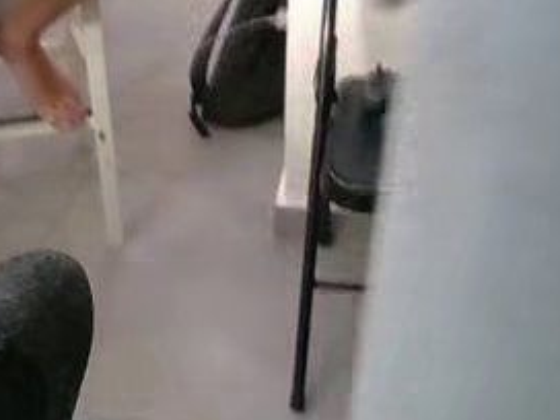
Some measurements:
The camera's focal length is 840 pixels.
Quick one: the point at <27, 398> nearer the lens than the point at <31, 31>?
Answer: yes
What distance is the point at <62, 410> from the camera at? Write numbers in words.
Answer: nine centimetres
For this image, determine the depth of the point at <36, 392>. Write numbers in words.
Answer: eight centimetres
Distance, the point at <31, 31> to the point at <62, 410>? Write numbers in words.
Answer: one hundred eleven centimetres
